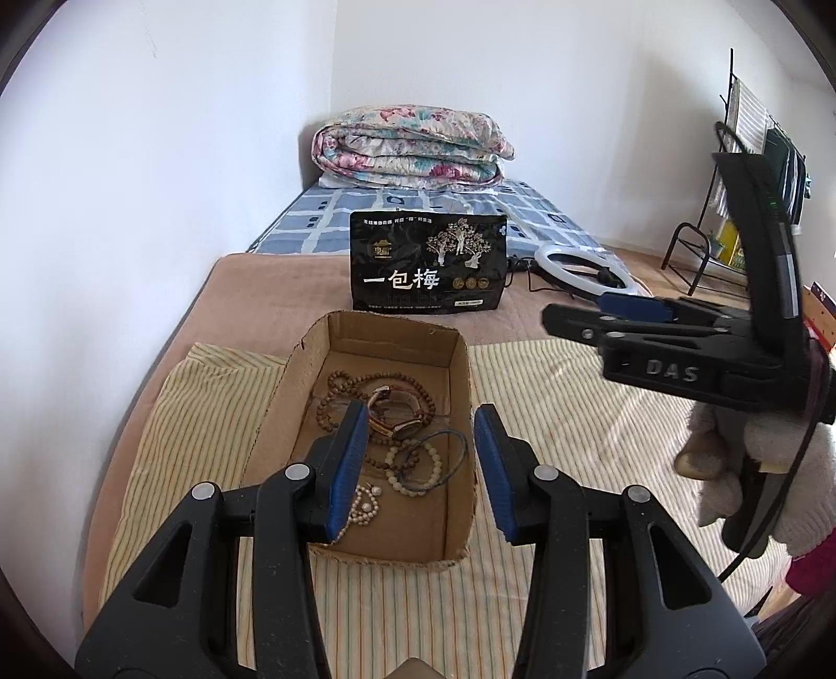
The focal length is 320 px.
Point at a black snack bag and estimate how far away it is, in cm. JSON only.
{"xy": [429, 262], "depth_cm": 46.9}
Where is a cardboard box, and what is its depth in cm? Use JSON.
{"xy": [292, 387], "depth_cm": 30.2}
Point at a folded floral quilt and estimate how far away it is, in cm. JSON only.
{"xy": [413, 149], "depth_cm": 103.7}
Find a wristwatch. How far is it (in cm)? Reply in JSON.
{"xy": [399, 411], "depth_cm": 33.8}
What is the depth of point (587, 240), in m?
0.93
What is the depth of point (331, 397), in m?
0.34
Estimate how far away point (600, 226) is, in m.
1.75
